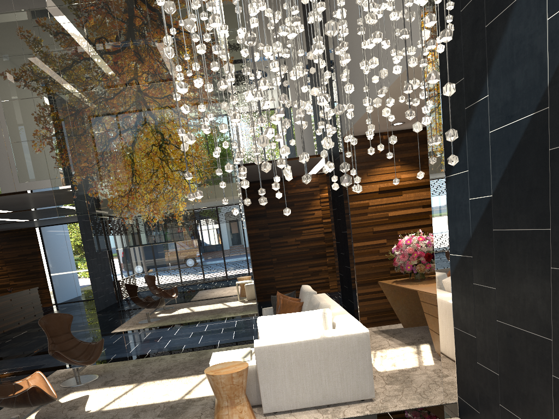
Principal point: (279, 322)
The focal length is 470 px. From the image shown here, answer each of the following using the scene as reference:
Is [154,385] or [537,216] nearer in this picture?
[537,216]

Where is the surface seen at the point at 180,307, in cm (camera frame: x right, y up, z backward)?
(-176, 26, -834)

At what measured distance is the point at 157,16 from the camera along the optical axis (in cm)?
663

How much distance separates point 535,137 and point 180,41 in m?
6.02

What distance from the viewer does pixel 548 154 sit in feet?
7.28

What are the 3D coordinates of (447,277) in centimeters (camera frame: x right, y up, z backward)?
(129, 35, -361)

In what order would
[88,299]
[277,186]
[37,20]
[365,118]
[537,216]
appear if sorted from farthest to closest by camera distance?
[88,299] > [37,20] > [365,118] > [537,216] > [277,186]

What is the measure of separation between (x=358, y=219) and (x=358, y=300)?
3.94 feet

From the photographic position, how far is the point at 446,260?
357 cm

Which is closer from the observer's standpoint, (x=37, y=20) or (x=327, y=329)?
(x=327, y=329)

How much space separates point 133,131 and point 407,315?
4829 mm

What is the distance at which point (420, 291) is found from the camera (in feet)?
18.0

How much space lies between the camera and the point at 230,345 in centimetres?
723

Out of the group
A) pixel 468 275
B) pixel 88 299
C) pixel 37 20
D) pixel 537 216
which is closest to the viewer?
pixel 537 216

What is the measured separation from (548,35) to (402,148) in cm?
478

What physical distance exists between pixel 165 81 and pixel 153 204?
176 cm

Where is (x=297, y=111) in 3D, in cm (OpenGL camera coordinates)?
(8, 90, -201)

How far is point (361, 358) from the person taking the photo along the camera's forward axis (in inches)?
165

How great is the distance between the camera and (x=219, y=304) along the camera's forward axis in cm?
837

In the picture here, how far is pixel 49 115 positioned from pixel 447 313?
6291 mm

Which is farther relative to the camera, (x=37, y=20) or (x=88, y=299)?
(x=88, y=299)

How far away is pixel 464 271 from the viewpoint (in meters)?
3.30

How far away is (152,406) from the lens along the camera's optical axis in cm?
493
